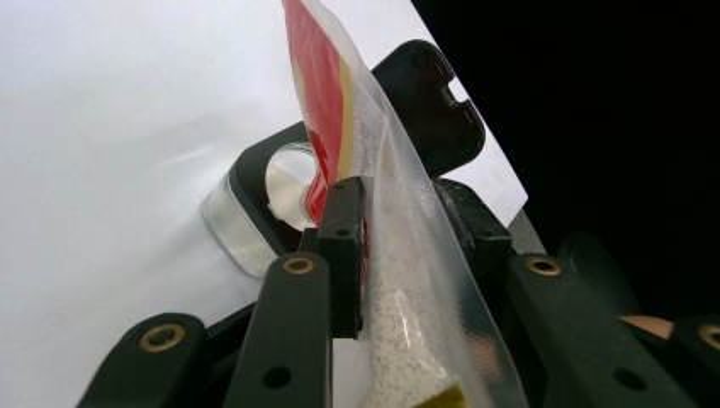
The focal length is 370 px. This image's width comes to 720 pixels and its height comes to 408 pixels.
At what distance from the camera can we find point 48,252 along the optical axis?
203 mm

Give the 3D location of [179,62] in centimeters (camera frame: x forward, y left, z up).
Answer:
(27.7, 13.7, 10.7)

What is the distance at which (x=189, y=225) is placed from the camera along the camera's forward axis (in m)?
0.250

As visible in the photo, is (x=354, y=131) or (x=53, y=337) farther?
(x=53, y=337)

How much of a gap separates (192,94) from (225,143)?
43 millimetres

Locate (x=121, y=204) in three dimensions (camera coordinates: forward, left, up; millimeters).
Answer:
(230, 150, 0)

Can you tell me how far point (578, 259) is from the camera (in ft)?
1.370

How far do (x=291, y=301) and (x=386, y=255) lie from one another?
0.028 meters

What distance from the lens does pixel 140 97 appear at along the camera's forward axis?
254 mm

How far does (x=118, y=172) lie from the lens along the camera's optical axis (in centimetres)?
23.4

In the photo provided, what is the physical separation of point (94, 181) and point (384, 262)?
0.222 meters

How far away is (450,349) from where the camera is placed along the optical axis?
0.069m

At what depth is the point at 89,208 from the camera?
0.220 meters

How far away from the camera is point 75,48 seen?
0.783 feet

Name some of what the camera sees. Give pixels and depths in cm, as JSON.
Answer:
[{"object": "bag", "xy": [408, 255], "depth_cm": 8.4}, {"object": "cup", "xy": [281, 182], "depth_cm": 21.0}]

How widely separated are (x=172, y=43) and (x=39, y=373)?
0.228 metres

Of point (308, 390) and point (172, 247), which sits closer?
point (308, 390)

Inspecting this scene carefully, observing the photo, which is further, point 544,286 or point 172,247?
point 172,247
